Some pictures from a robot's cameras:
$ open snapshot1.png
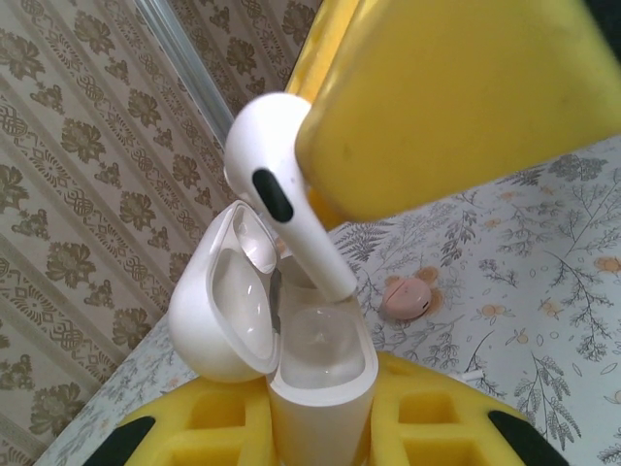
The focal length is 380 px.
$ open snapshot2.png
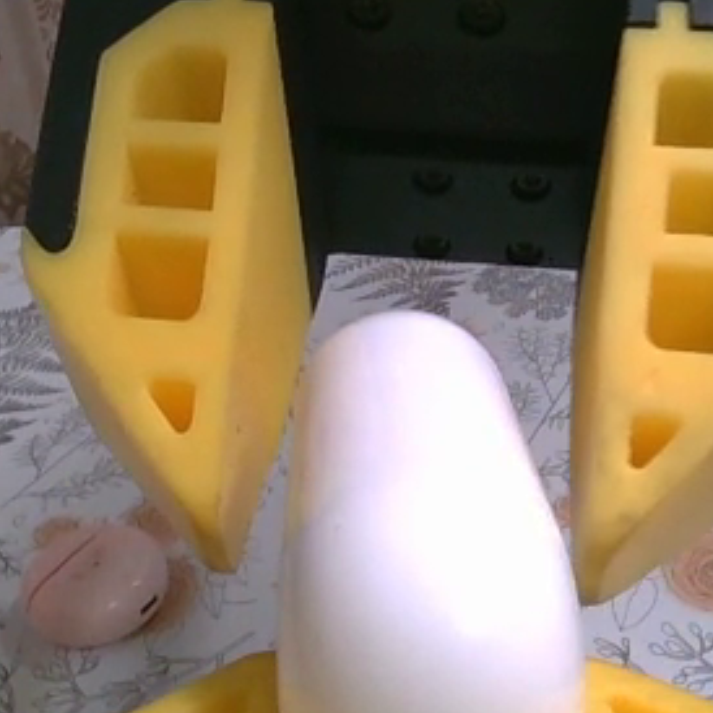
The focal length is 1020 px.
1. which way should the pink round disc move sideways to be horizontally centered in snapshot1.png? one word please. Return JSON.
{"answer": "left"}
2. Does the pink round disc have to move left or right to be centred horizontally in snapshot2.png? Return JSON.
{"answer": "right"}
